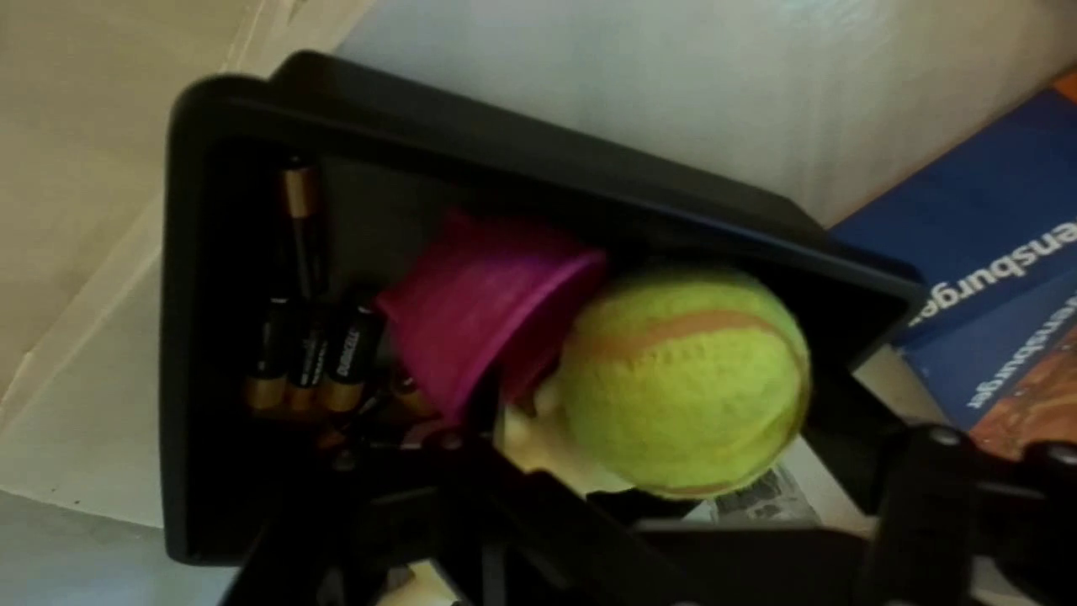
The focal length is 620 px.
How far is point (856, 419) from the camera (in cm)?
13.4
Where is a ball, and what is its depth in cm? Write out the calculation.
Pixel: (682, 377)
Endpoints: (557, 383), (809, 383)
Span in pixels = 809 − 557 = 252 px
True span ≈ 6.1 cm
Depth = focal length × true span / span in pixels = 620 × 6.1 / 252 = 15.0 cm
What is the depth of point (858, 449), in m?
0.133
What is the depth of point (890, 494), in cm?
9.4
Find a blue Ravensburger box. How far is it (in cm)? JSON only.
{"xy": [978, 217], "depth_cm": 17.1}
